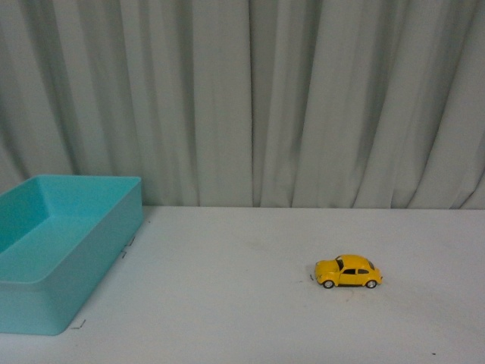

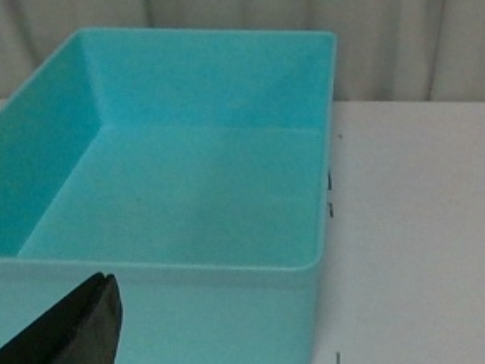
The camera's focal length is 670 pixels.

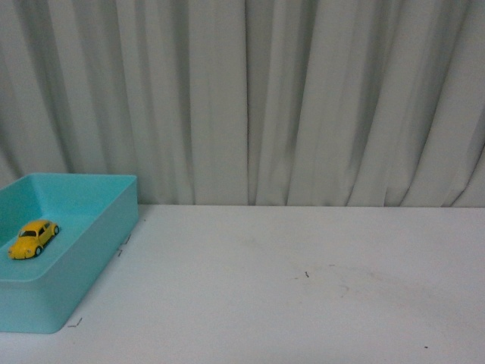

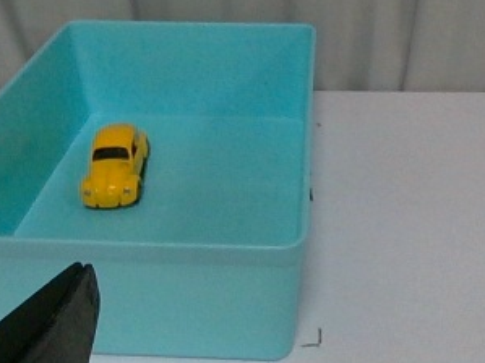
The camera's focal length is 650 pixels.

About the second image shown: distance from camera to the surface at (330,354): 42.1 cm
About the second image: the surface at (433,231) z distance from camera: 50.9 cm
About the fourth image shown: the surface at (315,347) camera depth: 41.9 cm
